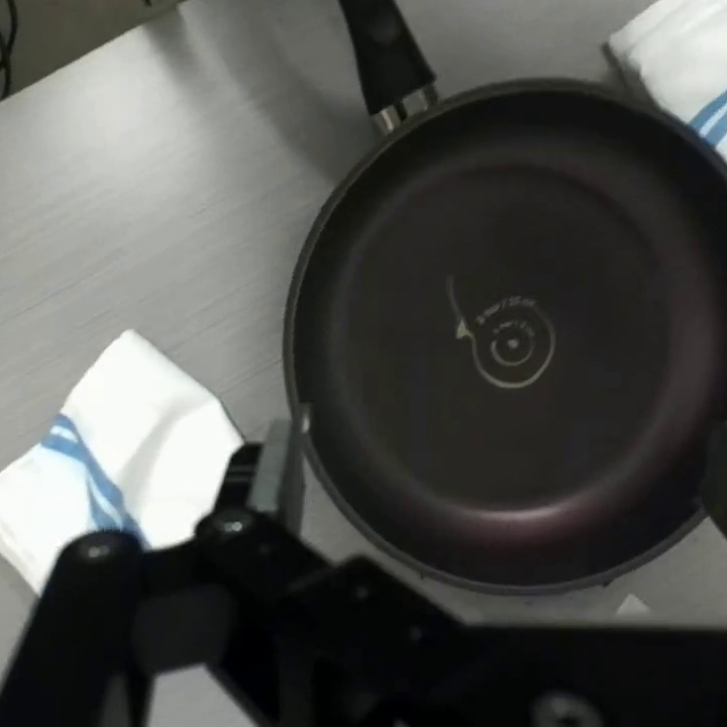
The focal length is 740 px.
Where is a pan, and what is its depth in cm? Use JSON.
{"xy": [535, 306], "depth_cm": 48.8}
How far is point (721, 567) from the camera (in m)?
0.544
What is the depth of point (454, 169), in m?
0.459
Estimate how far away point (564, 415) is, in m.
0.502
